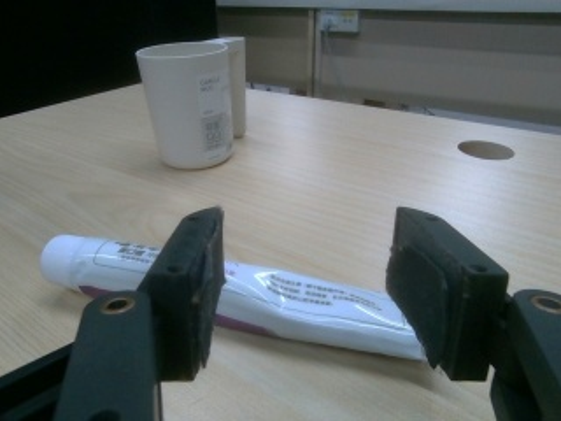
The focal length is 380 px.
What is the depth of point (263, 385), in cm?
16.0
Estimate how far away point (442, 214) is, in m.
0.269
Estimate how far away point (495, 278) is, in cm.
6.9
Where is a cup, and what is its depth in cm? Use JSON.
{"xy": [184, 67], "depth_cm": 29.1}
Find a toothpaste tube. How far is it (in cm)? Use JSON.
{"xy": [277, 302], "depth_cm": 17.1}
